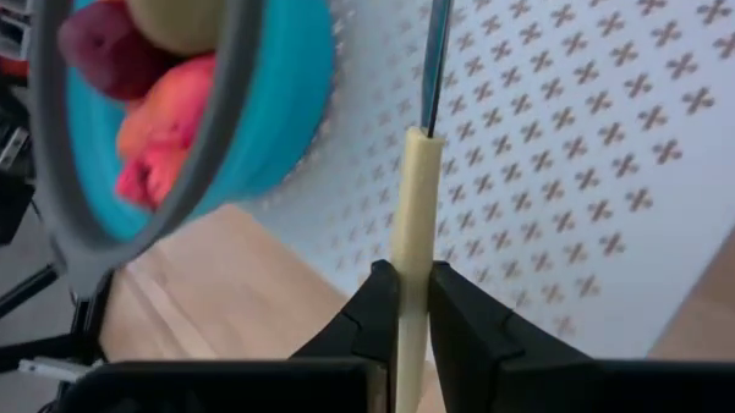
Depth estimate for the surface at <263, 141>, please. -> 6.2 inches
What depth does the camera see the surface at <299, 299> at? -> 16.1 inches
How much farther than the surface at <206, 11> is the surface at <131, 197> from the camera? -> 1.0 inches
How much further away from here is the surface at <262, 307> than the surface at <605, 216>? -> 12.4 inches
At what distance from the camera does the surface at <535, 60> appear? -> 5.6 inches
